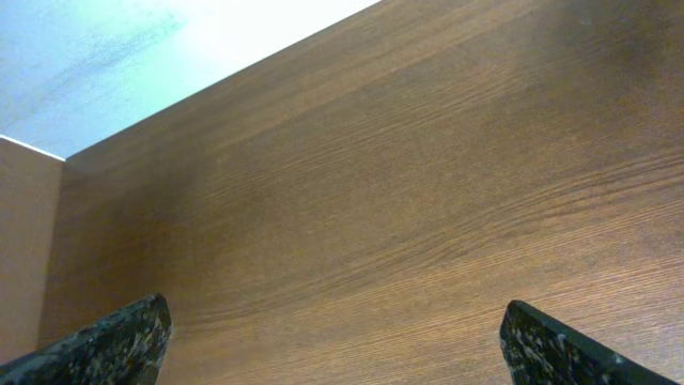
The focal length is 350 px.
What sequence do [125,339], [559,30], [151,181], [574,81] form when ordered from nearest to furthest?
[125,339] < [574,81] < [559,30] < [151,181]

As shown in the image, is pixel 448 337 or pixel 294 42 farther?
pixel 294 42

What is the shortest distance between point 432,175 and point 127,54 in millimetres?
508

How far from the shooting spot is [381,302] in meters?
0.396

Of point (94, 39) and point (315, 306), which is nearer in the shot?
point (315, 306)

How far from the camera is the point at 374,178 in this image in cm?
45.4

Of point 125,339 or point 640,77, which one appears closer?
point 125,339

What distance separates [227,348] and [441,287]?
0.282 meters

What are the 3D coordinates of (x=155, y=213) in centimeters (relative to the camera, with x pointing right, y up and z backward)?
(-31.2, -3.3, -57.5)

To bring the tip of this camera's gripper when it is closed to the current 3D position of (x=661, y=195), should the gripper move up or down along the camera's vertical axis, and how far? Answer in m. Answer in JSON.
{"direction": "up", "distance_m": 0.032}

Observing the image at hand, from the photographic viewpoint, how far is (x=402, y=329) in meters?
0.377

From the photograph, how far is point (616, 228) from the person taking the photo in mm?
339

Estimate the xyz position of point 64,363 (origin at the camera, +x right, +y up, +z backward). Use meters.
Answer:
(-0.048, -0.029, -0.059)

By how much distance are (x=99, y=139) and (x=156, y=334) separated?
770 mm

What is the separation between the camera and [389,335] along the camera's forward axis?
1.246ft

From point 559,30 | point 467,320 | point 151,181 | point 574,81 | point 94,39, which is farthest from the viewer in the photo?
point 151,181

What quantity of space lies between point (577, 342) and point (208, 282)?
1.606 ft

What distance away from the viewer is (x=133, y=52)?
1.794ft

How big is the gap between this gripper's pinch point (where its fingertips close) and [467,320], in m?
0.309

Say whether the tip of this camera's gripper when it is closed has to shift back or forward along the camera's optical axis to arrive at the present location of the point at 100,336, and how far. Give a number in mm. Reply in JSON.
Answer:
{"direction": "back", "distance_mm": 28}

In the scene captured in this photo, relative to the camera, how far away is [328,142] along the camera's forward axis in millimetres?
499

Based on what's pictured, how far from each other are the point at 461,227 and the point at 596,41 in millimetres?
280

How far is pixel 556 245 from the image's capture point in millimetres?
353

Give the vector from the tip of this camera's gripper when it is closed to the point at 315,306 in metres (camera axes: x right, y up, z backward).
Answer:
(-0.032, -0.103, -0.325)

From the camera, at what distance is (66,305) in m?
0.574

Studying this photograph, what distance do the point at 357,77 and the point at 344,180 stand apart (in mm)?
167

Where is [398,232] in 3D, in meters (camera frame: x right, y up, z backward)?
(0.066, -0.047, -0.417)
